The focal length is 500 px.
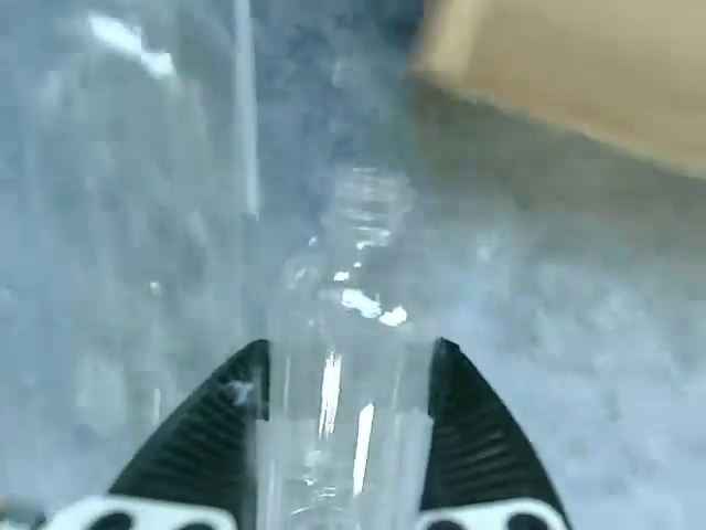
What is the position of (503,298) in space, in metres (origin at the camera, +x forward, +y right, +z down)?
(0.138, 0.038, 0.009)

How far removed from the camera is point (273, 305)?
0.453ft

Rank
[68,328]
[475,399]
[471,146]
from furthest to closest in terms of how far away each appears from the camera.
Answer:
[68,328] > [471,146] > [475,399]

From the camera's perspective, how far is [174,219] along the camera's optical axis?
133 mm

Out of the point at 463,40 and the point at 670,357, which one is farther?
the point at 670,357

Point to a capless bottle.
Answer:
(343, 309)

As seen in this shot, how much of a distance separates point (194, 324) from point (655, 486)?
0.155 meters

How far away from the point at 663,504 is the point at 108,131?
202 mm

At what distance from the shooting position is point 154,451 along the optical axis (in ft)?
0.271

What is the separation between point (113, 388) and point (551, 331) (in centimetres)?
13.3

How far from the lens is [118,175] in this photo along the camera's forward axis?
0.425ft

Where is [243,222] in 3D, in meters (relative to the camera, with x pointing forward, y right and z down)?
(0.133, -0.033, -0.012)

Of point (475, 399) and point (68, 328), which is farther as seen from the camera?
point (68, 328)

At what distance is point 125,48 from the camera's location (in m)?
0.118

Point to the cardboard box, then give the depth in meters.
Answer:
[574,65], 0.114 meters

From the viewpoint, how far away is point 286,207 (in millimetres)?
131

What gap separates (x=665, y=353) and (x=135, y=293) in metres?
0.152

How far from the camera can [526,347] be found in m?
0.144

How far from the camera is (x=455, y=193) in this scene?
0.419ft
